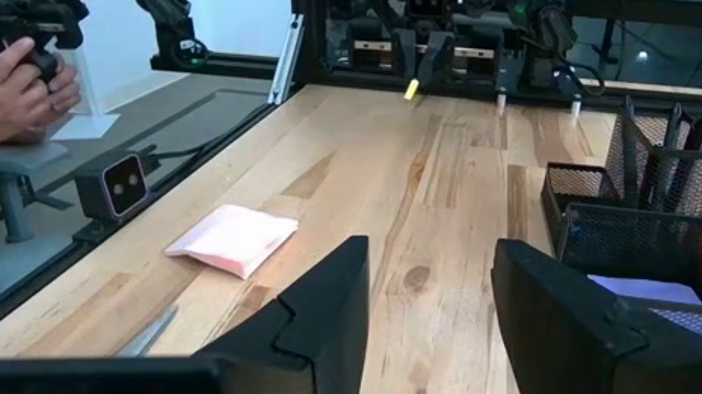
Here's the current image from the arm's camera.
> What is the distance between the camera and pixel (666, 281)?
About 13.8in.
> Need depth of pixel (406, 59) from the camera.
The depth is 22.2in.
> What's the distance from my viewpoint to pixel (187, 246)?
Somewhere near 15.2in.
